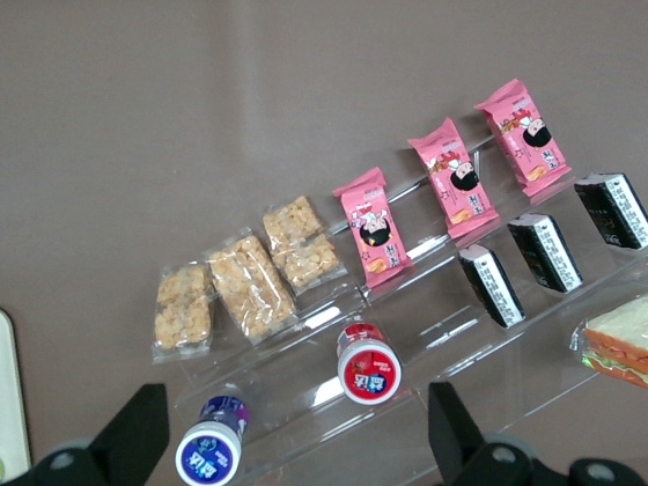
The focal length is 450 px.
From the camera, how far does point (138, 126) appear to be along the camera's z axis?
0.547m

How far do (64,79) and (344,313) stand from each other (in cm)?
44.9

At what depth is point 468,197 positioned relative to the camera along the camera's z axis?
1.600 feet

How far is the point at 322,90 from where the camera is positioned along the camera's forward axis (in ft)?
1.789

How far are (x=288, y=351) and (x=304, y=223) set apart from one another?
6.44 inches

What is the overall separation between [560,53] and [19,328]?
0.759 meters

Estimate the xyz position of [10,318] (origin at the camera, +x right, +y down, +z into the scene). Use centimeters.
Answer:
(-39.0, 9.5, 55.8)

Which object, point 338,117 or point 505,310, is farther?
point 338,117

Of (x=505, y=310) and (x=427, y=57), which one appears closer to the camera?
(x=505, y=310)

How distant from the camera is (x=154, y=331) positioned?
56.0 cm

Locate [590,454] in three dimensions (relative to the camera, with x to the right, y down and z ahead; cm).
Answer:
(34.6, 27.5, 57.4)

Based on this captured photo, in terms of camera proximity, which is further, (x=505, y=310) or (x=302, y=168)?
(x=302, y=168)

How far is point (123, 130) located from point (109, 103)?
0.121 ft

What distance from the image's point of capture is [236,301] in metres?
0.516

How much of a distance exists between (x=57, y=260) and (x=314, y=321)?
0.328 m

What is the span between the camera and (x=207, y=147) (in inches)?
21.59

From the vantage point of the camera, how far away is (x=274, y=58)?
54.3cm

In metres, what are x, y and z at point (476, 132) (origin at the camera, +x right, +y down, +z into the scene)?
(0.189, -0.138, 0.548)

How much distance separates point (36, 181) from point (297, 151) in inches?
12.81

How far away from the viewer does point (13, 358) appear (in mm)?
556

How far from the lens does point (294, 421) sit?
562 millimetres
